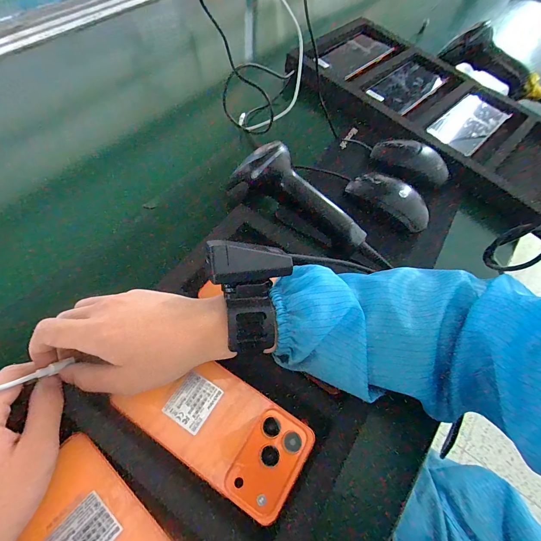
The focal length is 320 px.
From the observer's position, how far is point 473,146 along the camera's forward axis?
47.3 centimetres

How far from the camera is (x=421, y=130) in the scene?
0.46 metres

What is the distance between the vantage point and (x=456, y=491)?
38.6cm

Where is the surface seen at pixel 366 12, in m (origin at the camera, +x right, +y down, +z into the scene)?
(0.635, -1.707, 2.114)

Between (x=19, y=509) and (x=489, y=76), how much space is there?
32.27 inches

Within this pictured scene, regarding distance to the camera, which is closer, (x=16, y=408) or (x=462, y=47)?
(x=16, y=408)

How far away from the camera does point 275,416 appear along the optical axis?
271mm

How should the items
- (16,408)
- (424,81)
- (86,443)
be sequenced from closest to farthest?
1. (16,408)
2. (86,443)
3. (424,81)

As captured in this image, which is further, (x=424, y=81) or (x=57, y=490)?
(x=424, y=81)

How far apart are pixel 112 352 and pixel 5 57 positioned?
1.987 ft

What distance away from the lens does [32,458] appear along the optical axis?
0.674 feet

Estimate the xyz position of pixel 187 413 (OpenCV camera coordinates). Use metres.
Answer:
(-0.069, 0.119, 0.266)

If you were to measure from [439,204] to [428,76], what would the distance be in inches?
10.67

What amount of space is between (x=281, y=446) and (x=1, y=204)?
0.66 meters

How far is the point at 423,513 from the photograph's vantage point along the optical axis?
358mm

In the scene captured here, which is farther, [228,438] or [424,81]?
[424,81]

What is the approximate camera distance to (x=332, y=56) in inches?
21.79

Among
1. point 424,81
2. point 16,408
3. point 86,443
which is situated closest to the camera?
point 16,408

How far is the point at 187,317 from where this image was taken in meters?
0.24

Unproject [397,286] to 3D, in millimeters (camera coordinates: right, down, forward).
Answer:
(105, 13, 264)

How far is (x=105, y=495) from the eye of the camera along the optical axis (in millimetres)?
233

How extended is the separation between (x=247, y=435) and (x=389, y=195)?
1.029ft

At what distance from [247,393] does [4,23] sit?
0.75m
